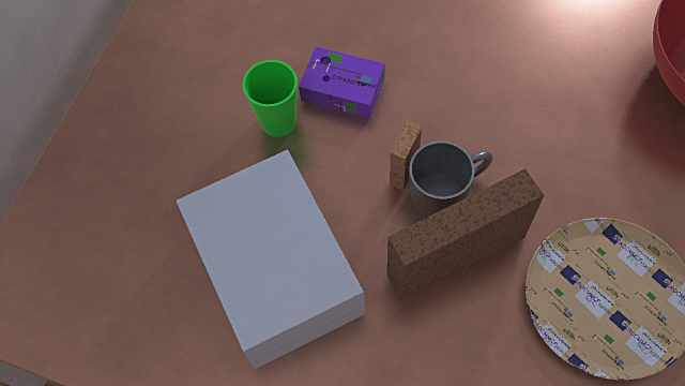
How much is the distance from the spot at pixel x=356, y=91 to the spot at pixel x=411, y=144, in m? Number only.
0.136
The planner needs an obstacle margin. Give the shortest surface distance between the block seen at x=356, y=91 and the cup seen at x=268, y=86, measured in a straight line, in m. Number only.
0.016
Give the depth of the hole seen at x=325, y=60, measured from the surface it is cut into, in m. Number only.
0.008
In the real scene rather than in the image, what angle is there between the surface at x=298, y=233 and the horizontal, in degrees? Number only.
0
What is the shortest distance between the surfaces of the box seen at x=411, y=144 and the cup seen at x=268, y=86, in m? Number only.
0.139
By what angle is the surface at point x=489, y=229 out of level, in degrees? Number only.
90
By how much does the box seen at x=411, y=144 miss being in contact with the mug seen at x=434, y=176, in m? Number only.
0.004
